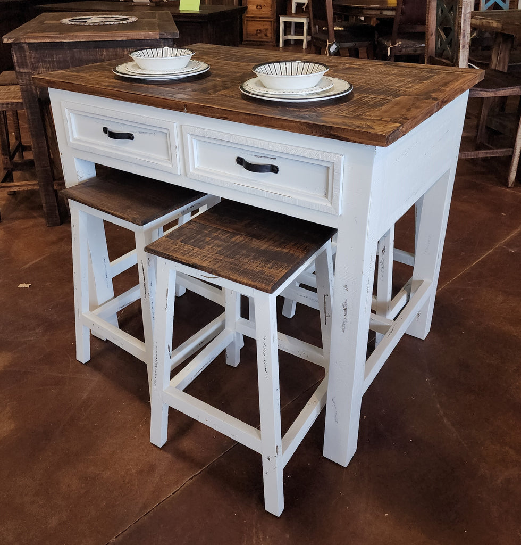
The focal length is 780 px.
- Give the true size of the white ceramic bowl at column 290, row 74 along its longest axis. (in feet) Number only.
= 0.6
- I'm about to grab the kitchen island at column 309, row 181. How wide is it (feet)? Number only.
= 3.7
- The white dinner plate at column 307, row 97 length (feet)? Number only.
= 0.9
